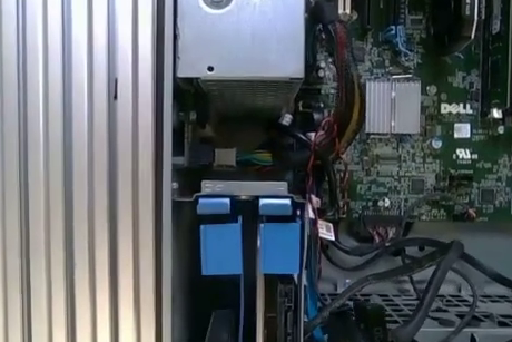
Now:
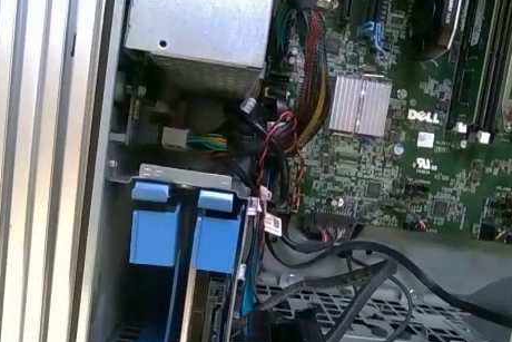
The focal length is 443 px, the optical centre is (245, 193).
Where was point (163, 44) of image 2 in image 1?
[210, 69]
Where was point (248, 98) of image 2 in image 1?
[284, 114]
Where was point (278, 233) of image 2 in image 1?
[332, 238]
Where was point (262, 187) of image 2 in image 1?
[311, 195]
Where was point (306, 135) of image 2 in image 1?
[346, 140]
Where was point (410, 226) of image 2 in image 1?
[459, 217]
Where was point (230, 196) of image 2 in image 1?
[288, 200]
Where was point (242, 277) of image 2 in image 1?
[305, 282]
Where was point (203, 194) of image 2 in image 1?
[262, 202]
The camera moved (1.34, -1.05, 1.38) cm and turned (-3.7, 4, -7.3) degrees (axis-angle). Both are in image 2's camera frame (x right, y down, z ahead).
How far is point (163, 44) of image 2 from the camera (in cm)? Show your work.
In image 1: (210, 69)
Lens distortion: small
With the camera's turn undone = (210, 69) rotated by (3.7, -4, 7.3) degrees = (196, 31)
Disparity in x = 196 - 163 = 33 px
Pixels from centre = 196 - 245 = -49 px
Depth = (focal length * move right - pixels from centre * move ahead) / disparity = (443 * 1.34 - (-49) * 1.38) / 33 = (593.62 - (-67.62)) / 33 = 661.24 / 33 = 20.0 cm
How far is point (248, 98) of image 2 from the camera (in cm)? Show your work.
In image 1: (284, 114)
Lens distortion: small
With the camera's turn undone = (284, 114) rotated by (3.7, -4, 7.3) degrees = (265, 88)
Disparity in x = 265 - 248 = 17 px
Pixels from centre = 265 - 245 = 20 px
Depth = (focal length * move right - pixels from centre * move ahead) / disparity = (443 * 1.34 - 20 * 1.38) / 17 = (593.62 - 27.6) / 17 = 566.02 / 17 = 33.3 cm
